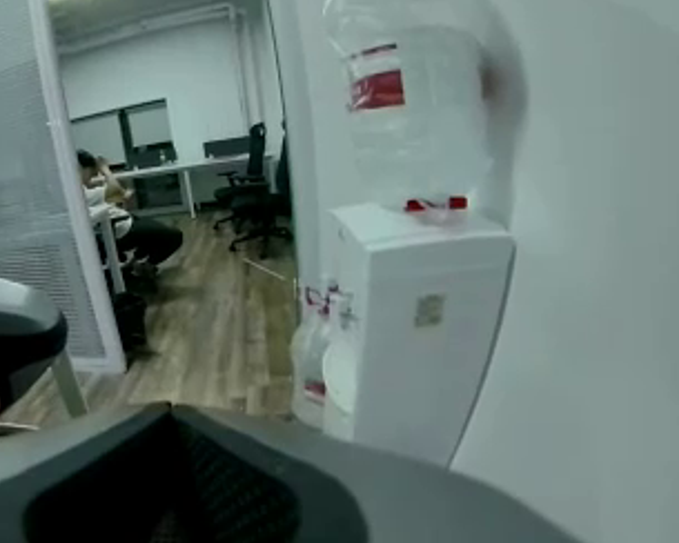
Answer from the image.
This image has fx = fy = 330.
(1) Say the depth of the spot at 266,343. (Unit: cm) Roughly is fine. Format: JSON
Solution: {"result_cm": 168}
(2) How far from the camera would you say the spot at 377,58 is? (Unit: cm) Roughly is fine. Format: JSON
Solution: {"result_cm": 51}
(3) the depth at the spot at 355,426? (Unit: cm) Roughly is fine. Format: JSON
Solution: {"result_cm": 71}
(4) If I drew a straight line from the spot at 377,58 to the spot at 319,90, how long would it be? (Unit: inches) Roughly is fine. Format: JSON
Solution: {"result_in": 26}
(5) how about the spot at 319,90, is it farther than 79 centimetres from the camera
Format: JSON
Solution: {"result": true}
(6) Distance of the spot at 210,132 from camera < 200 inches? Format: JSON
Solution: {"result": true}
